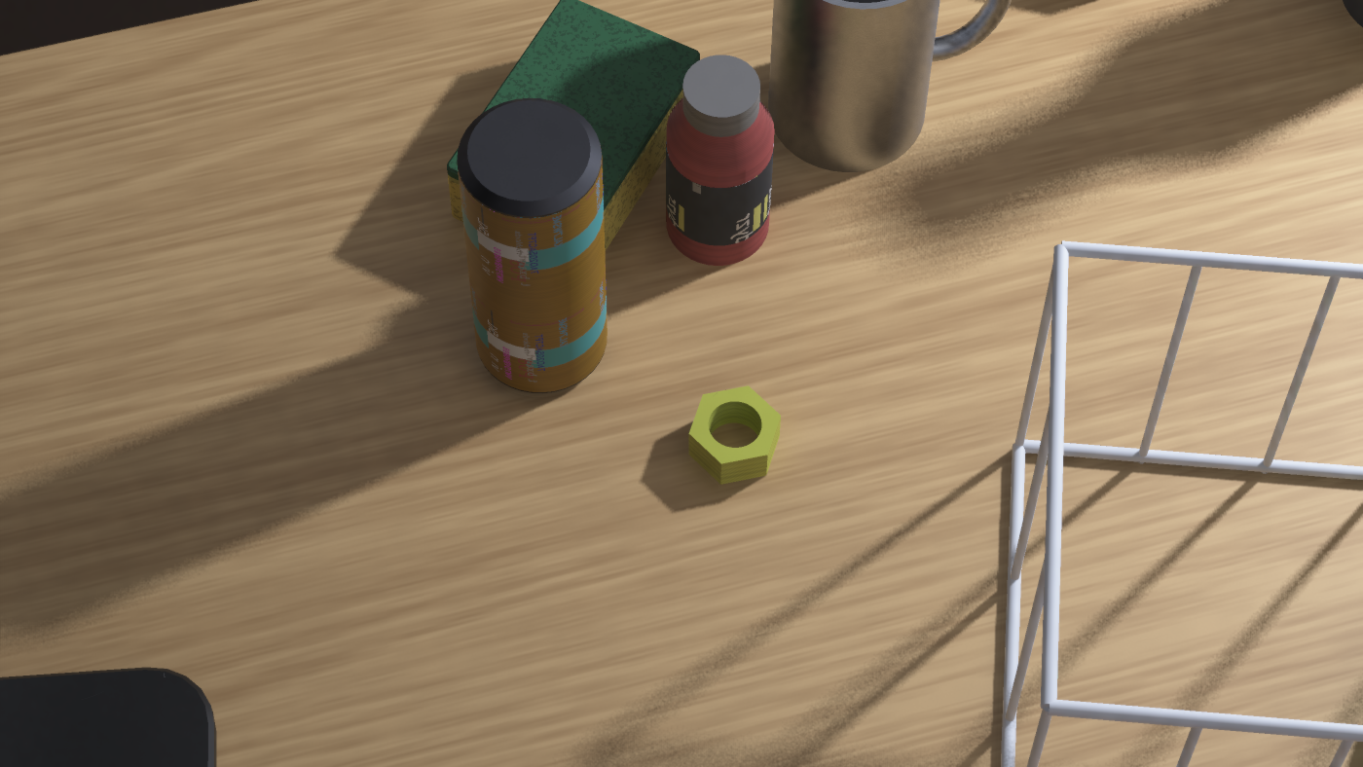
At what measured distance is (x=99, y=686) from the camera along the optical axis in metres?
1.09

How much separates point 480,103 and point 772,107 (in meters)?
0.12

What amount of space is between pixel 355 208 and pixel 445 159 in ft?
0.14

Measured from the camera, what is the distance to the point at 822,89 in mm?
1176

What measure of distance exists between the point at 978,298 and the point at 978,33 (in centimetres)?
11.4

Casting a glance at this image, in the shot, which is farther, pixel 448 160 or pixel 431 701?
pixel 448 160

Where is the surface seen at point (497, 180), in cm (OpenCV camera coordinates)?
(-6.7, -7.4, 105.6)

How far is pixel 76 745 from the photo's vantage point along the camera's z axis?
1076 millimetres

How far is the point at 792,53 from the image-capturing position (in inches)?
46.13

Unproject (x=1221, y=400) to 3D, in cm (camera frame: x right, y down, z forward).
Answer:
(21.6, 0.7, 116.6)

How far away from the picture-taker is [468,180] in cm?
105.9

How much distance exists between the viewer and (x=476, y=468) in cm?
114.8

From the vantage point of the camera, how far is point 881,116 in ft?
3.91

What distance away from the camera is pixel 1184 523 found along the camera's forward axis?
1138 mm

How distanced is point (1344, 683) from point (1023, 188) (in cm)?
25.1

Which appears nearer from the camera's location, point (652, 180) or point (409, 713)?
point (409, 713)
